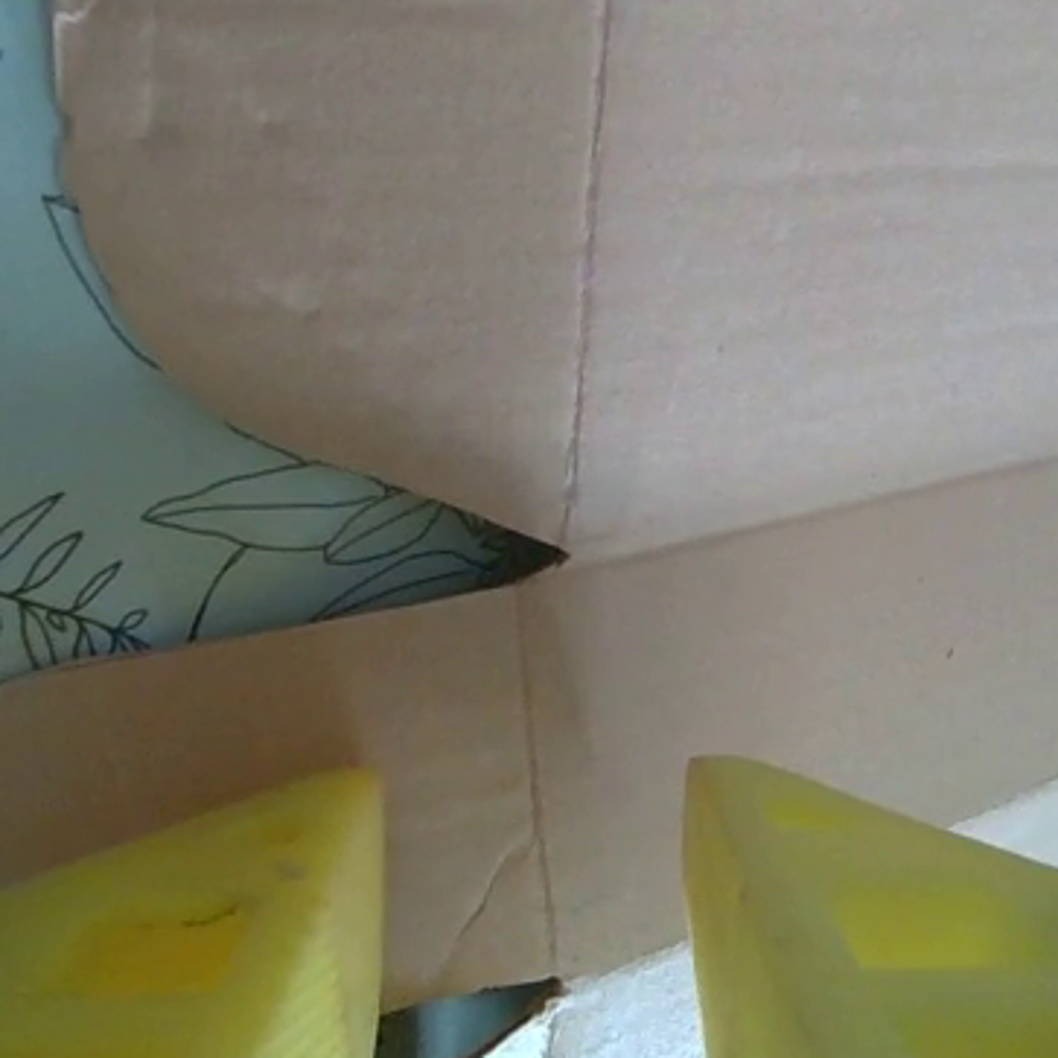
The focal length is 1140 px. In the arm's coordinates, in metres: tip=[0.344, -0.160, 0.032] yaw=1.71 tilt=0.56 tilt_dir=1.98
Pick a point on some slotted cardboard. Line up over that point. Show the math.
Slotted cardboard: at (665, 132)
Going straight down, the gripper lands at: (472, 749)
Error right in the picture ≈ 0.023 m
Error up in the picture ≈ 0.053 m
Picture right, in the arm's axes = (cos(yaw), sin(yaw)) = (cos(1.71), sin(1.71)) = (-0.139, 0.990)
Picture up, in the arm's axes = (-sin(yaw), cos(yaw)) = (-0.990, -0.139)
Move = error right × picture right + error up × picture up = 0.023 × (-0.139, 0.990) + 0.053 × (-0.990, -0.139) = (-0.056, 0.015) m
Goal = tip + move = (0.344, -0.160) + (-0.056, 0.015) = (0.288, -0.145) m
Length of the move = √((-0.056)² + 0.015²) = 0.058 m
Lined up before the move (within 0.02 m)? 0.058 ≥ 0.02, so no
